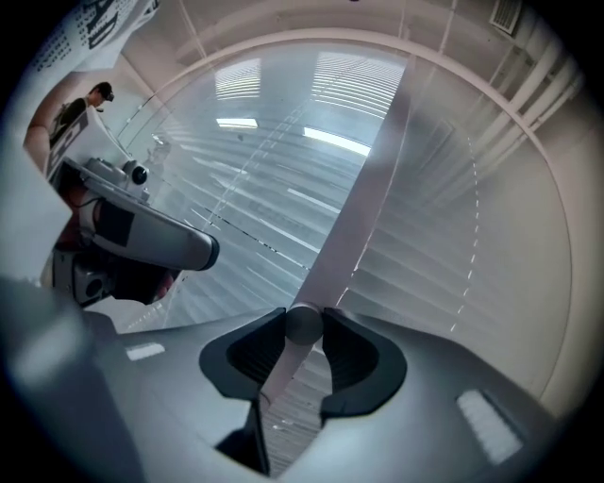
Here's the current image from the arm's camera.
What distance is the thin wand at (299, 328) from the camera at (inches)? Maybe 4.1 in.
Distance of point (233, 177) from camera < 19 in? Yes
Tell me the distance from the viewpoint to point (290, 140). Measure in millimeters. 219 mm.
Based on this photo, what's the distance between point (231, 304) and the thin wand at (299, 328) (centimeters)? It comes to 11.1 cm.
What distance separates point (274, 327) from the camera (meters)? Point (274, 327) sits about 0.088 m away.
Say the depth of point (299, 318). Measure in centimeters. Approximately 10.6 cm.
